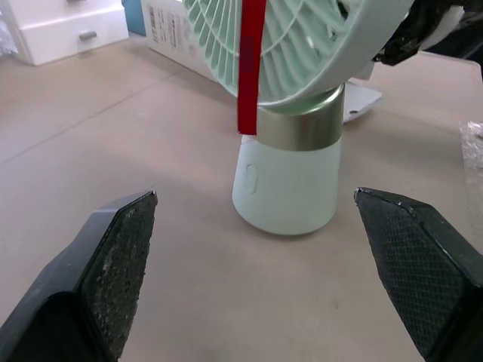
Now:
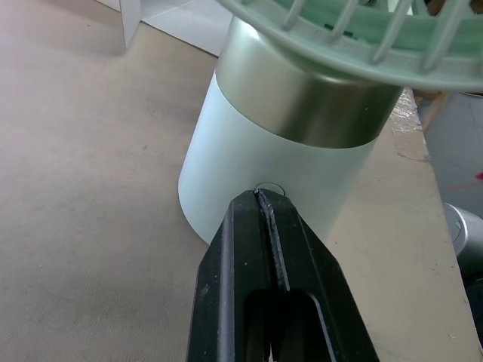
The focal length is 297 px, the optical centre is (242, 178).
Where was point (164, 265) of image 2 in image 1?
[249, 244]
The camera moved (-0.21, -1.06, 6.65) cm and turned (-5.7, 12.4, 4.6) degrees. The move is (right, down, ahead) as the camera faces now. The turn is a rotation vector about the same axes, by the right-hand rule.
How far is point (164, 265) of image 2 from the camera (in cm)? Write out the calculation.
Same point in image 1: (249, 244)
Lens distortion: small
With the camera's turn undone = (249, 244) rotated by (5.7, -12.4, -4.6) degrees = (189, 216)
Shift in y = 216 - 265 = -49 px
Pixels from centre = 216 - 178 = 38 px
Depth = (focal length · move down - pixels from centre · move ahead) / shift = (297 · (-1.06) - 38 · 6.65) / (-49) = (-314.82 - 252.7) / (-49) = -567.52 / (-49) = 11.6 cm
